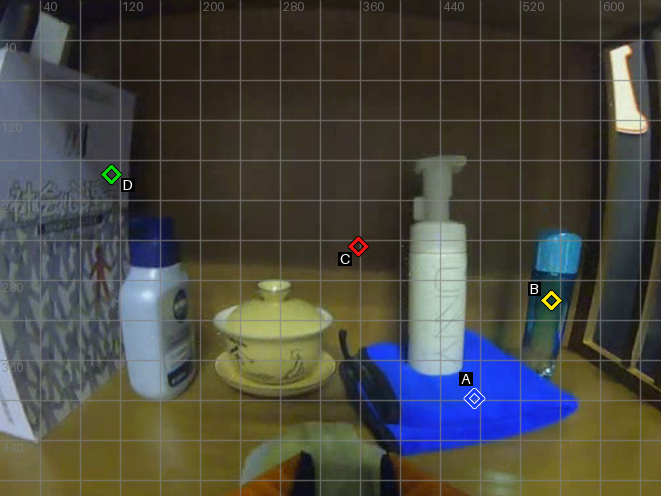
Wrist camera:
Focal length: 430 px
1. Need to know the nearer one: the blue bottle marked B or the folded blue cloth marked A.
folded blue cloth
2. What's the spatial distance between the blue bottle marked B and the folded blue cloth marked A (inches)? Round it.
4
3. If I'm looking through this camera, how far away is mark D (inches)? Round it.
12
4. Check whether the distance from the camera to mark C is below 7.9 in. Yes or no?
No
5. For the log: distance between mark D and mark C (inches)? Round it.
9
